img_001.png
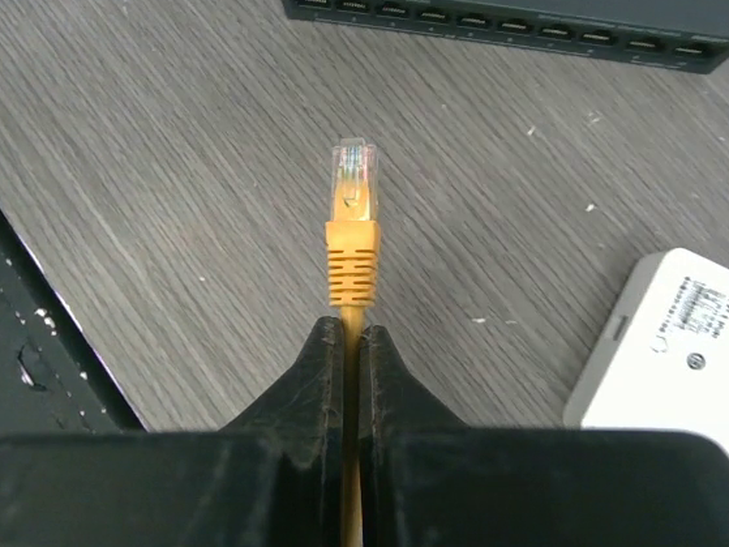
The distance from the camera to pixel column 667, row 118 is 0.201 m.
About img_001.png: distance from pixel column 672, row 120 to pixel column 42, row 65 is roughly 0.239 m
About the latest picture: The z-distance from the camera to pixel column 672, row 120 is 0.200 m.
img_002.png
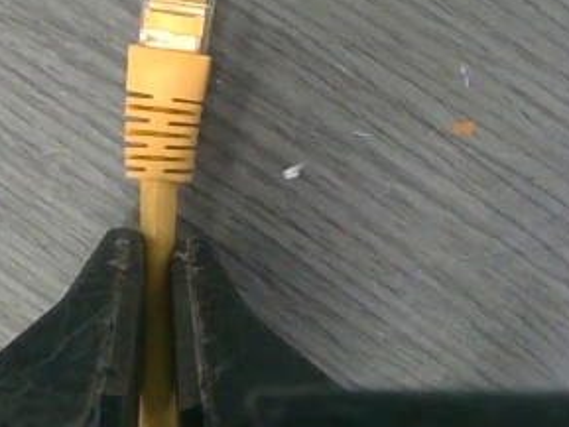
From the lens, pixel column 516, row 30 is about 0.147 m away.
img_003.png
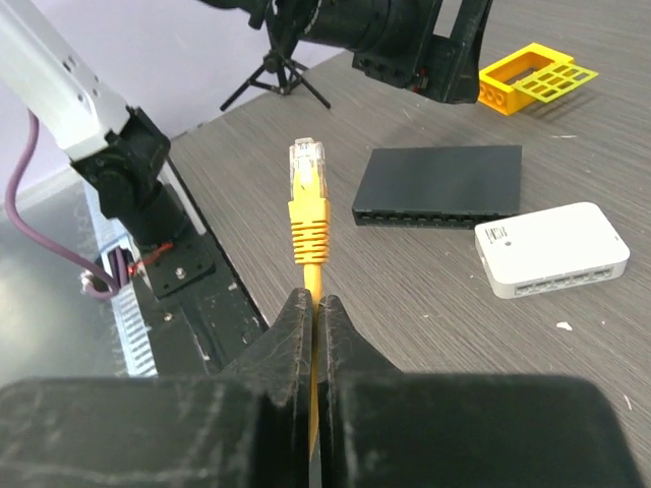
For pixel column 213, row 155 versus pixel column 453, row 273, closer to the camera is pixel column 453, row 273.
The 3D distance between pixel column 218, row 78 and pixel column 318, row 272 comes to 0.703 m.
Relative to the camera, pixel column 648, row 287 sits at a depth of 0.335 m.
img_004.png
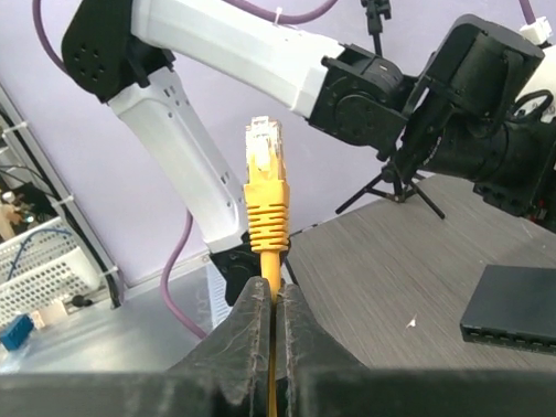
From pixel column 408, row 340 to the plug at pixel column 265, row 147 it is 0.417 m.
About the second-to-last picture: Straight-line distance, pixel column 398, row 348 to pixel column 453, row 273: 0.087 m.
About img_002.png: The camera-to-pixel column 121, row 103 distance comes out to 0.149 m.
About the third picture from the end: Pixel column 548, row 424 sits 0.037 m from the camera.
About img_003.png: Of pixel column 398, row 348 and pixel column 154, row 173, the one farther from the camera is pixel column 154, row 173.
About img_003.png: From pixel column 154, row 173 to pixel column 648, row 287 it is 0.450 m.
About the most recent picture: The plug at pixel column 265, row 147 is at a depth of 0.151 m.
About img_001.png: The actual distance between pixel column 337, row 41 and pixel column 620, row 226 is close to 0.124 m.
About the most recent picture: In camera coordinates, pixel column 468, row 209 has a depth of 0.690 m.
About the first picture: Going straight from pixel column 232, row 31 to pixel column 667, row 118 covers 0.164 m.
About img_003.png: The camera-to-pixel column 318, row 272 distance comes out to 0.144 m.
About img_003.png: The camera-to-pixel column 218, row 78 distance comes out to 0.756 m.
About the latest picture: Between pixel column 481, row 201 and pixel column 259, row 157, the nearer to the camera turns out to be pixel column 259, row 157.
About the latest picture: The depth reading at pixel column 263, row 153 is 0.151 m.
